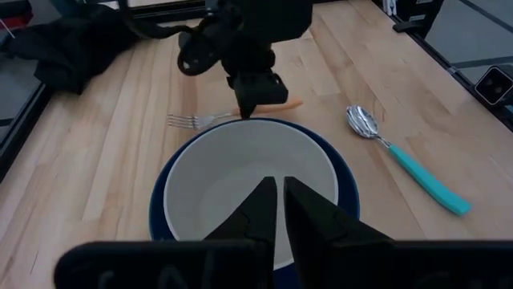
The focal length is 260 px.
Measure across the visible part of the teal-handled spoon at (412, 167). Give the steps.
Physical size ~ 18.2 cm
Endpoints: (347, 109), (464, 213)
Size in pixels = sqrt((464 - 347)**2 + (213 - 109)**2) = 157 px
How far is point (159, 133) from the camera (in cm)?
38.2
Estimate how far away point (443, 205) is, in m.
0.286
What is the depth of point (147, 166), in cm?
33.8
